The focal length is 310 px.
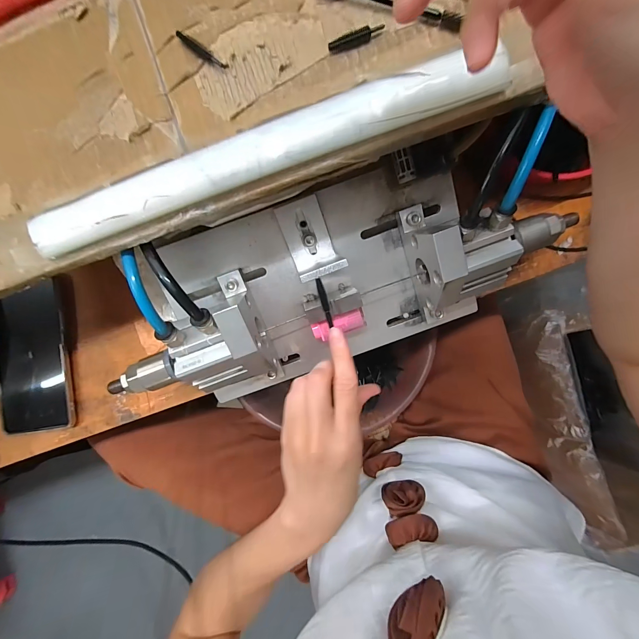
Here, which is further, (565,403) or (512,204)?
(565,403)

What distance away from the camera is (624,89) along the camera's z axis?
104 millimetres

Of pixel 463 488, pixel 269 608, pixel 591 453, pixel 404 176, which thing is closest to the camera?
pixel 404 176

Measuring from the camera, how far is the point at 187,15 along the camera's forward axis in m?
0.19

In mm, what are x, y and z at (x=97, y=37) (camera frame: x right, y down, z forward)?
(-139, -177, 193)

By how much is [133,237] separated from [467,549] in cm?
33.2

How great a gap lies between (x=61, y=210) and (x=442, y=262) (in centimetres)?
24.8

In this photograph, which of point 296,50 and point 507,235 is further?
point 507,235

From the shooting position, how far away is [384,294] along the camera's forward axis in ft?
0.97

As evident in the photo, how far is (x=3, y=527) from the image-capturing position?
1100 mm

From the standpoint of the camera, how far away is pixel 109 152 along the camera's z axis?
19.5cm

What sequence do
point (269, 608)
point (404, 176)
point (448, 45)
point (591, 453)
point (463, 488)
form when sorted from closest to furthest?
point (448, 45), point (404, 176), point (463, 488), point (269, 608), point (591, 453)

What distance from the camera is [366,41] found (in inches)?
7.23

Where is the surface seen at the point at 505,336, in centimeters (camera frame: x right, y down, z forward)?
(28.9, 2.6, 48.0)

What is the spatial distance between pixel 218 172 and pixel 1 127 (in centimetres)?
15.3

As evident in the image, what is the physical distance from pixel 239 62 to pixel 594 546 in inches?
35.34

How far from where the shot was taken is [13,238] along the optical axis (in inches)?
7.70

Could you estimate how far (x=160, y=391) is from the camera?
334mm

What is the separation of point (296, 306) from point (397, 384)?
0.31 m

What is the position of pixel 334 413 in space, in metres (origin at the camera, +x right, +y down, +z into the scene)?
(0.011, 0.067, 0.218)

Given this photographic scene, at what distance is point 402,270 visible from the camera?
0.960 feet

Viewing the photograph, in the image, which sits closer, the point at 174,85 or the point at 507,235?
the point at 174,85

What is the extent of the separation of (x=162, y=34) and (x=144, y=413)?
32.5cm
